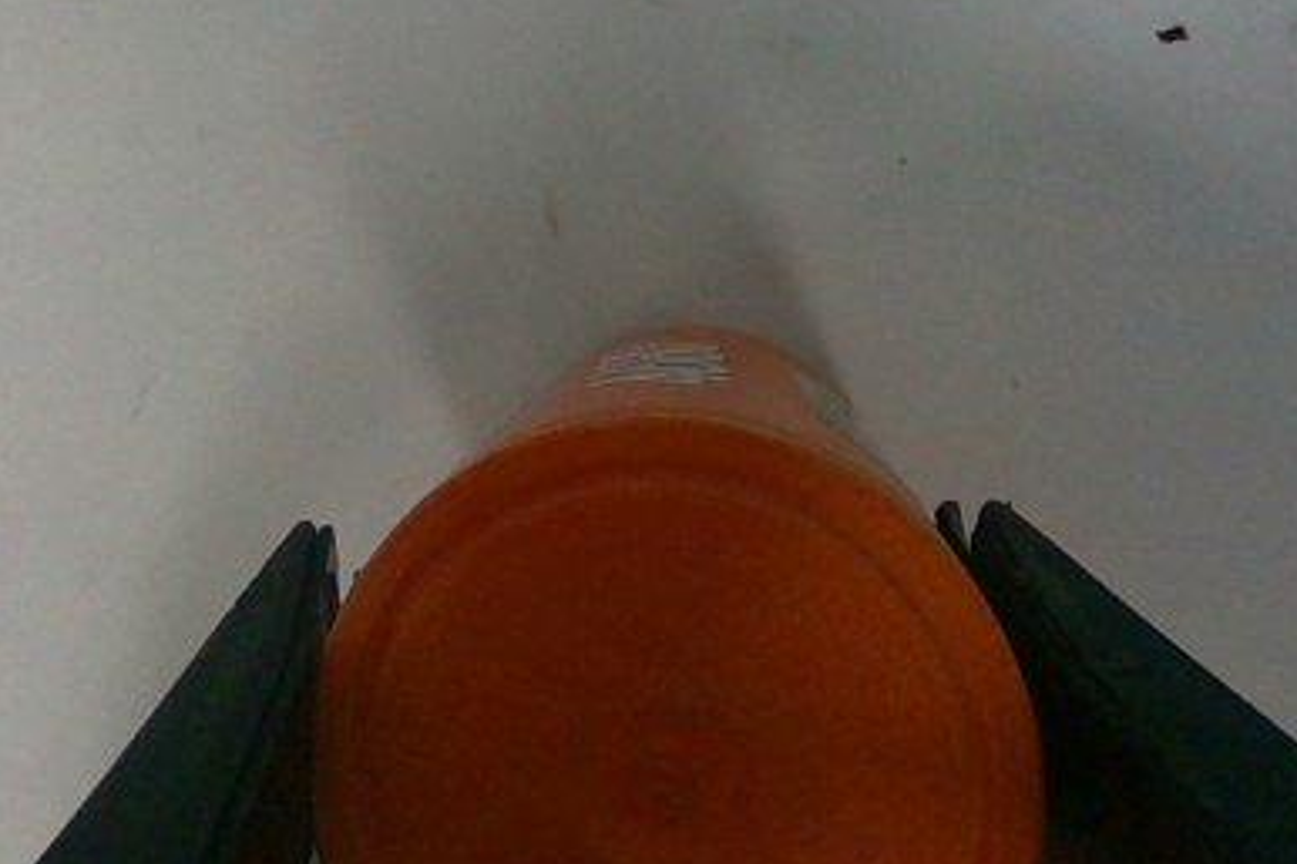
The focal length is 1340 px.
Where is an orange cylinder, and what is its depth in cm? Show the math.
Location: (673, 751)
Opposite edges: (320, 684), (1019, 684)
Span in the image = 1019 − 320 = 699 px
Real span ≈ 4.3 cm
Depth = focal length × real span ÷ span in the image = 1340 × 4.3 ÷ 699 = 8.2 cm
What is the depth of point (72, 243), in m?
0.18
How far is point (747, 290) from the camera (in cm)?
15.8
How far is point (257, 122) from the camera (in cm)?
17.2
